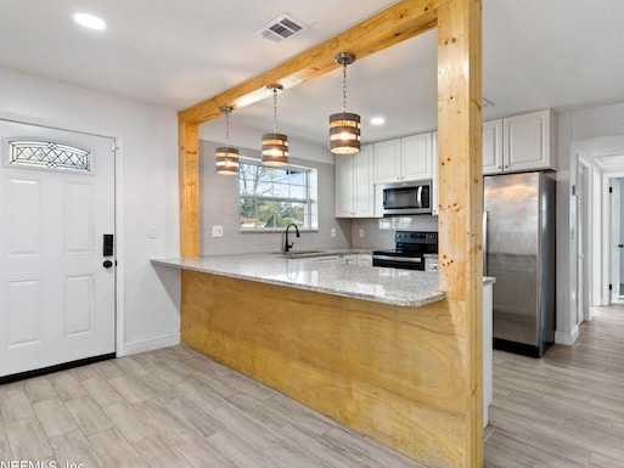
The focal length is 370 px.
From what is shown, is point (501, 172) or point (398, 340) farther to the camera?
point (501, 172)

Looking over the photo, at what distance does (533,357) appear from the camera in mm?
3504

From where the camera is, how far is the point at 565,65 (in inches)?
104

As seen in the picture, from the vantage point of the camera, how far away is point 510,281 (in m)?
3.69

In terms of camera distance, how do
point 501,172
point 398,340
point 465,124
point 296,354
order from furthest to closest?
1. point 501,172
2. point 296,354
3. point 398,340
4. point 465,124

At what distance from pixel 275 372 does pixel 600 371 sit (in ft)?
9.26

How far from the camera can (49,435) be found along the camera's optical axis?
2.40 meters

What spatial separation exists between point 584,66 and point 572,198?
1695 mm

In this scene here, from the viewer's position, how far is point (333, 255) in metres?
4.67

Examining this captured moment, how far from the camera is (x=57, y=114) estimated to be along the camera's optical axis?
11.1 feet

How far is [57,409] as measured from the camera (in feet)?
8.98

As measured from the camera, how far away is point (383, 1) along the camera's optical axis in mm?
2007

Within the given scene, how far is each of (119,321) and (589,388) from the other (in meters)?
4.14

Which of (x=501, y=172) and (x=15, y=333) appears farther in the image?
(x=501, y=172)

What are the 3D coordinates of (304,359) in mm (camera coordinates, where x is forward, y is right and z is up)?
(2661, -44, -881)

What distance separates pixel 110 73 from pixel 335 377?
9.56ft

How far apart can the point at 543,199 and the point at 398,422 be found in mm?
2724

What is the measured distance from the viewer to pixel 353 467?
1.97 m

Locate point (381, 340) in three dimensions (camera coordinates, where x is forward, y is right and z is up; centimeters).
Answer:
(216, 41, -62)

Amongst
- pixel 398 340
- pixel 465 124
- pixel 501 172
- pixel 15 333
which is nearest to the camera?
pixel 465 124

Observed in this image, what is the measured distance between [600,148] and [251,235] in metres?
4.27

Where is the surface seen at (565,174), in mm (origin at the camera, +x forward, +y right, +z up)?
(3819, 2720, 641)

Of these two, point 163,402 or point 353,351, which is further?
point 163,402
